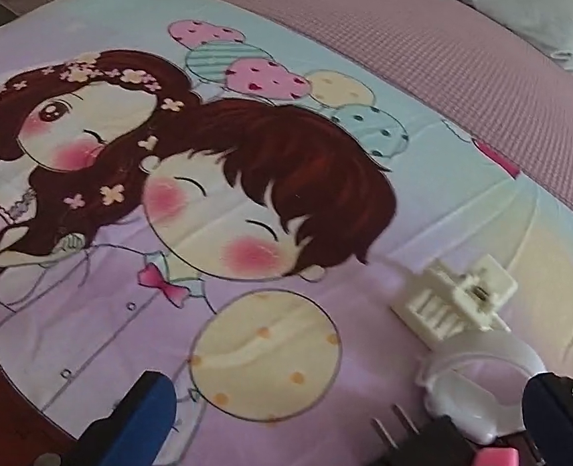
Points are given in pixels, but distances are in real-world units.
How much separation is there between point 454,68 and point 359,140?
0.235 m

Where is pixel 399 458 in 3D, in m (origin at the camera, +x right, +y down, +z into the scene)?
(0.041, 0.085, 0.134)

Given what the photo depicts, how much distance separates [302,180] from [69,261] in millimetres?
134

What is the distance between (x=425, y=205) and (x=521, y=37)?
567 millimetres

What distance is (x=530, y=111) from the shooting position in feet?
1.320

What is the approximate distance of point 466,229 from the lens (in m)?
0.244

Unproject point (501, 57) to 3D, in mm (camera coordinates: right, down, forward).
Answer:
(289, -251, 478)

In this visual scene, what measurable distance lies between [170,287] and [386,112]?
0.215 m

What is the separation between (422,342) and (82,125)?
23.0cm

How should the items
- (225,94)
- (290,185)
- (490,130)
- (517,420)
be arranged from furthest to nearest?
(490,130) → (225,94) → (290,185) → (517,420)

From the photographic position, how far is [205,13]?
0.349 meters

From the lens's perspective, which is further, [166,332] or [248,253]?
[248,253]

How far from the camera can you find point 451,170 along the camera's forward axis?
278 millimetres

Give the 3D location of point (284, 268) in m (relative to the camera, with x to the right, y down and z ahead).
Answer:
(-0.001, 0.017, 0.200)

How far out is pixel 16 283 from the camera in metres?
0.164

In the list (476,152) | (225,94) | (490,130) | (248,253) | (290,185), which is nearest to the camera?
(248,253)

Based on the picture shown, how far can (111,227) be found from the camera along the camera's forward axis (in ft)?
0.636

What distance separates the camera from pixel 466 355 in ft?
0.499

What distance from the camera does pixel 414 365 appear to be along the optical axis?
183 millimetres

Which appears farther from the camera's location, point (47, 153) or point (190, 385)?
point (47, 153)

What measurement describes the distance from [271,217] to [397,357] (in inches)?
3.76

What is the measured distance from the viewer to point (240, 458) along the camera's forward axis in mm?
144

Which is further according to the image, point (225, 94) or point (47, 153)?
point (225, 94)
